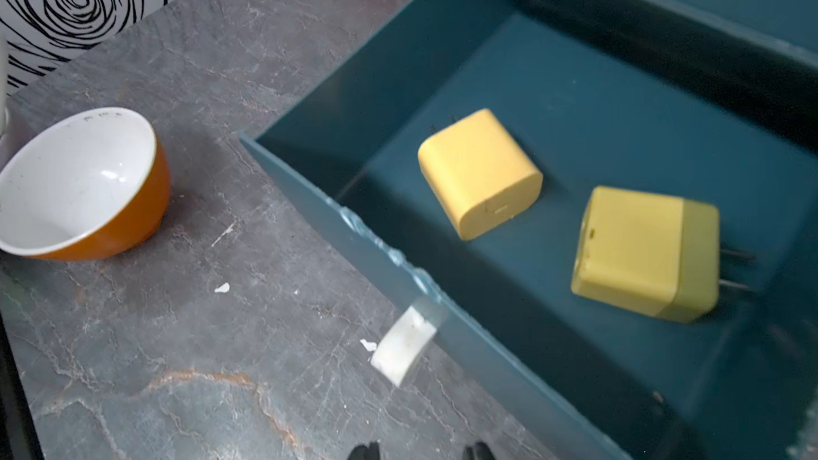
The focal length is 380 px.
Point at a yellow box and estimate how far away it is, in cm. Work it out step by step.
Pixel: (485, 181)
Edge pixels: (453, 124), (508, 219)
Size in the image = √((508 − 453)² + (219 − 124)²) = 110 px
Actual size ≈ 4.8 cm
Distance from the camera = focal length × actual size / size in the image = 380 × 4.8 / 110 = 16.6 cm
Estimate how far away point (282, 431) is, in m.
0.227
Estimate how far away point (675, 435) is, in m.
0.138
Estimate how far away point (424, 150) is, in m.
0.175
